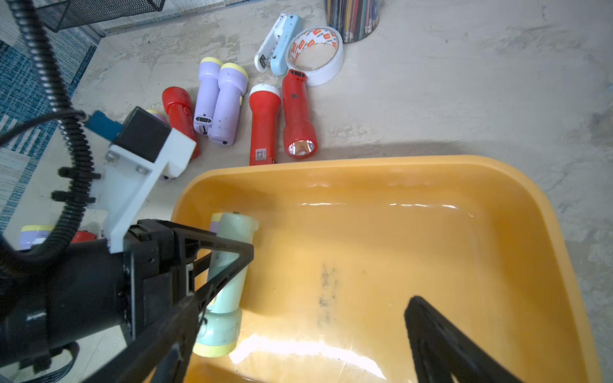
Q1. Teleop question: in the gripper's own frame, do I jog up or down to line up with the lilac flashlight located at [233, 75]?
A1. You'd move up.

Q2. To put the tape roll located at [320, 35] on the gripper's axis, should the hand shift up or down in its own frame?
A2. Move the gripper up.

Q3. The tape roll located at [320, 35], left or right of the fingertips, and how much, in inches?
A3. 1.0in right, approximately.

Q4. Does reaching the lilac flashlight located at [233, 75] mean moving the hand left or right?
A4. From what I can see, left.

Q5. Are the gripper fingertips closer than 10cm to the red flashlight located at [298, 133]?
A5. no

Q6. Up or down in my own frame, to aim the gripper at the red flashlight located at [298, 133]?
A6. Move the gripper up.

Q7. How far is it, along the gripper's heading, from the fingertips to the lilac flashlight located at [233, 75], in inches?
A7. Close to 12.7in.

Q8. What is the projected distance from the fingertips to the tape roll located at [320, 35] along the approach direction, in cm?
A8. Something like 36.0cm.

